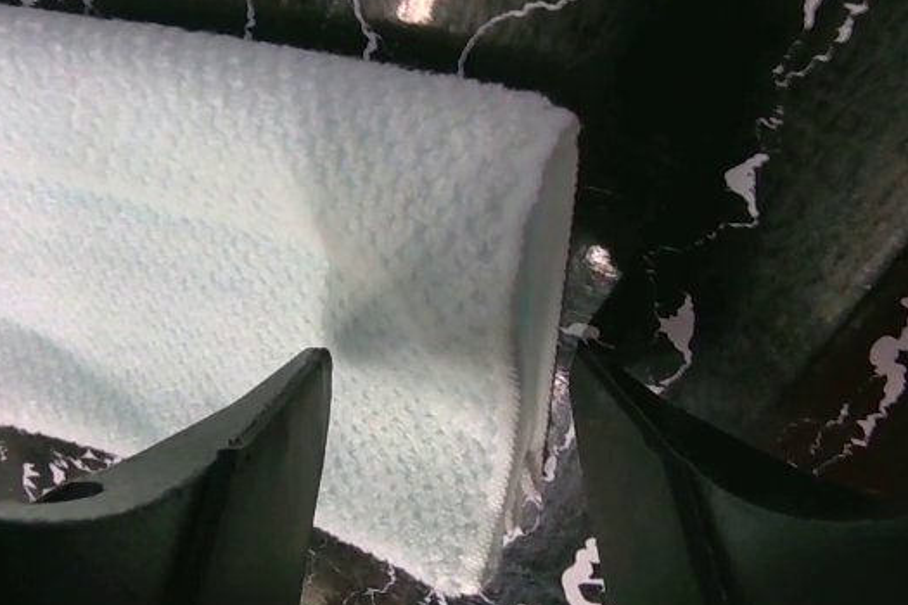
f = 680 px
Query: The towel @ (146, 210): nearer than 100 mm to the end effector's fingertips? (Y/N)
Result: Y.
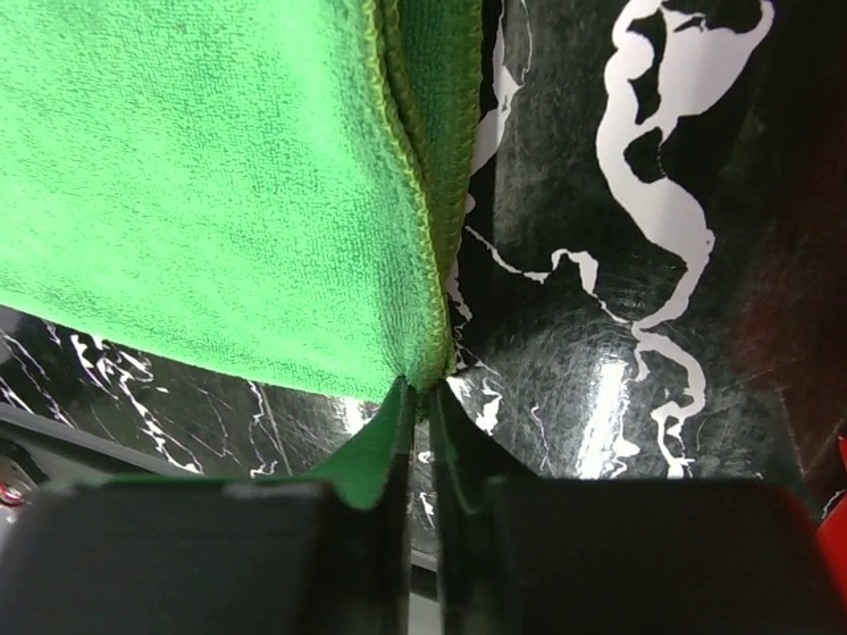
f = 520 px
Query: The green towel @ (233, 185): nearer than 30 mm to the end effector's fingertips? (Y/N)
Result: N.
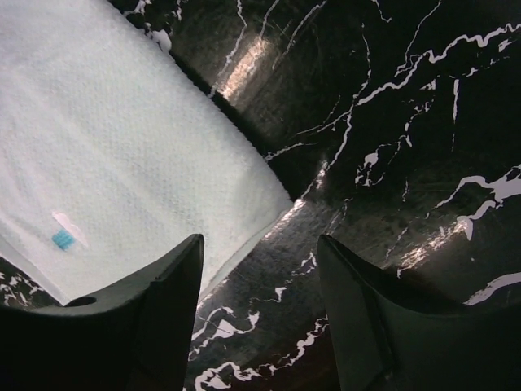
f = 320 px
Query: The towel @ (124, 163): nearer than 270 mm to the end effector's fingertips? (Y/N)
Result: Y.
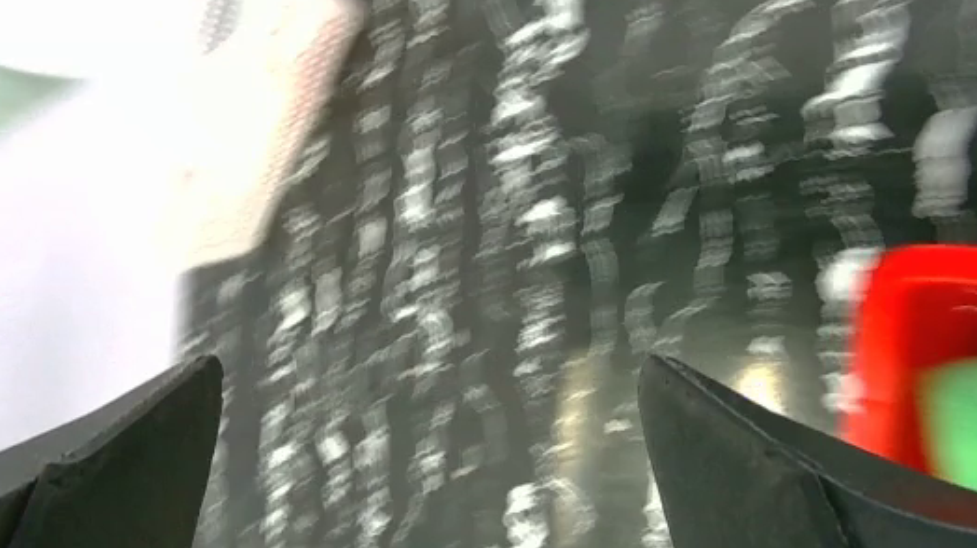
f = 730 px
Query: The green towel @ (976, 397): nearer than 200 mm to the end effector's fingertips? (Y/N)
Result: N.
